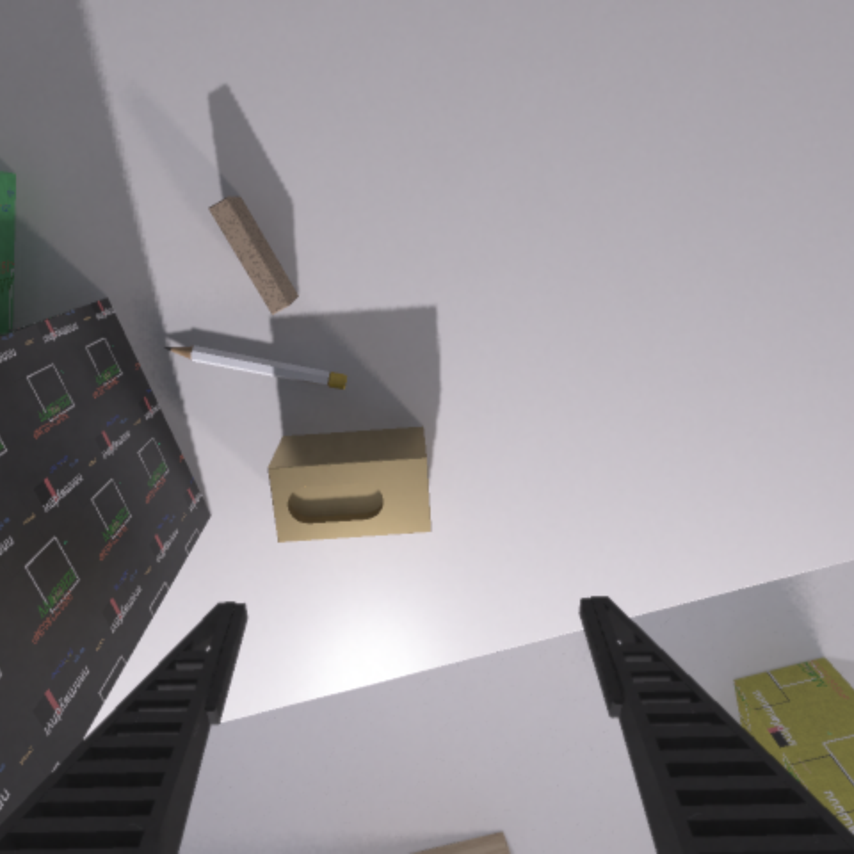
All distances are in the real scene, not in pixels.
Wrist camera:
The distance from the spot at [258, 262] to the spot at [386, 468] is 13 centimetres.
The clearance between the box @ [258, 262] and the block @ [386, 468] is 8 centimetres.
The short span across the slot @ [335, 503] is 2 centimetres.
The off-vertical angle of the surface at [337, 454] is 1°.
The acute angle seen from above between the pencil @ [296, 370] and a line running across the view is 12°.
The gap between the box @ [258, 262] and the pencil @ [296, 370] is 3 centimetres.
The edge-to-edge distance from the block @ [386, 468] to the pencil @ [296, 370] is 3 centimetres.
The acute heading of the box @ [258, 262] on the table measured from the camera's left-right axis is 62°.
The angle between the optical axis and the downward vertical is 19°.
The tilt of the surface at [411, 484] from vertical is 90°.
